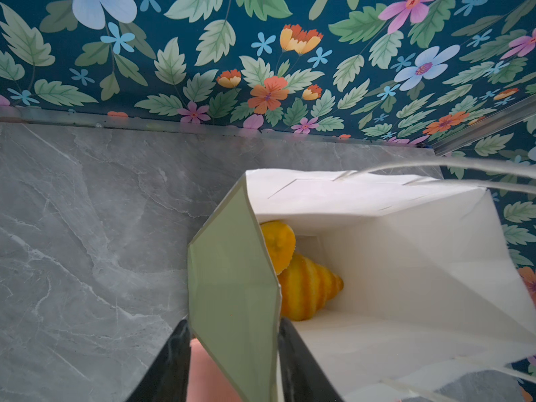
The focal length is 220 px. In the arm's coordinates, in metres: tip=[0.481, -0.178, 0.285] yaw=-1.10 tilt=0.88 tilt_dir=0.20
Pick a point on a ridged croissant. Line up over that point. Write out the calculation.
Ridged croissant: pixel (310, 283)
Going straight down, the gripper lands at: (176, 306)
Gap right in the image: about 0.149 m
Gap up in the image: about 0.026 m
Image right, in the arm's axes = (cos(yaw), sin(yaw)) = (cos(-1.10), sin(-1.10)) = (0.454, -0.891)
Image up, in the arm's axes = (-sin(yaw), cos(yaw)) = (0.891, 0.454)
Move = gap right * image right + gap up * image up = 0.149 * (0.454, -0.891) + 0.026 * (0.891, 0.454) = (0.091, -0.121) m
Target = tip + move = (0.481, -0.178) + (0.091, -0.121) = (0.572, -0.299) m
Distance to move = sqrt(0.091^2 + (-0.121)^2) = 0.151 m
Lined up to begin with (within 0.02 m)? 0.151 >= 0.02, so no
